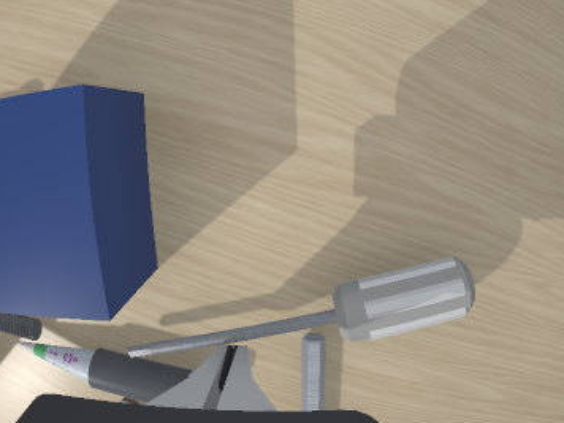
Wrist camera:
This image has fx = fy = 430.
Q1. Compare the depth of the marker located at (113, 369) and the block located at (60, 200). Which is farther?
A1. The marker

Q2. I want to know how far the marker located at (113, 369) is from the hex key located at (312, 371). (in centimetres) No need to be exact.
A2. 8 centimetres

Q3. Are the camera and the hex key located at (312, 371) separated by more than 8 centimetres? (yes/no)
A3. Yes

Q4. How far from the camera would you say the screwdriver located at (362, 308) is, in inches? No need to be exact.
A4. 5 inches

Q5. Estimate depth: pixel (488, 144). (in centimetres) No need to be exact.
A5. 15 centimetres

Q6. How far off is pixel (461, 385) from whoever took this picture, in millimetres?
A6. 168 millimetres

